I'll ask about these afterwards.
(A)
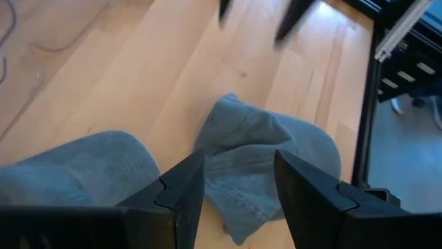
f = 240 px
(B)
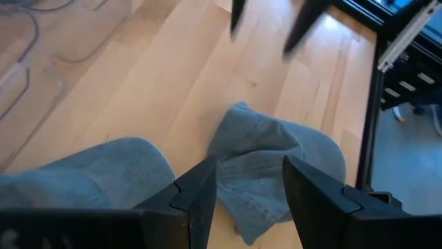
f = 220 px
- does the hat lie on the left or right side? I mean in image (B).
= left
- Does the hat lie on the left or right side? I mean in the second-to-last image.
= left
